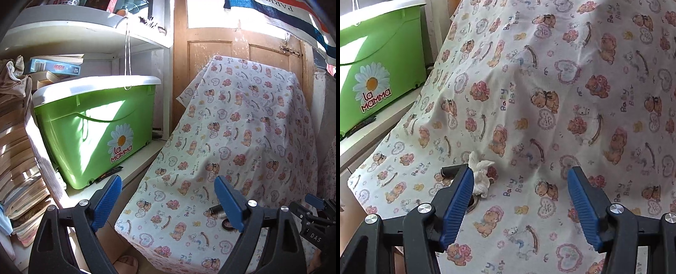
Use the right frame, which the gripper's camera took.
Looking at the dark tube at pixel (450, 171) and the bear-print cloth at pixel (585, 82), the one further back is the dark tube.
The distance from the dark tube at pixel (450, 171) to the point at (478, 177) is 5.7 centimetres.
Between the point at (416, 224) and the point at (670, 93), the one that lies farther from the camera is the point at (670, 93).
